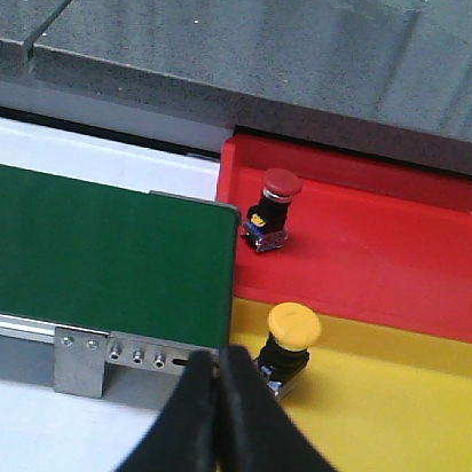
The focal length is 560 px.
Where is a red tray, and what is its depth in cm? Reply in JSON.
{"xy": [396, 246], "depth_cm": 58.6}
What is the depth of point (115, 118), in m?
0.63
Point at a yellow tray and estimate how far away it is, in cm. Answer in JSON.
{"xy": [455, 432], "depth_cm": 42.8}
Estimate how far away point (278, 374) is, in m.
0.40
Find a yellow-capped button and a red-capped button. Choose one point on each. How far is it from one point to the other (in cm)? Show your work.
Yellow-capped button: pixel (295, 325), depth ≈ 38.1 cm
Red-capped button: pixel (282, 182), depth ≈ 50.3 cm
Difference in the image plane ≈ 10.9 cm
Depth difference = 50.3 − 38.1 = 12.2 cm
Distance = √(difference in the image plane² + depth difference²) = √(10.9² + 12.2²) = 16.4 cm
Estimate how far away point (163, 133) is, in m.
0.64
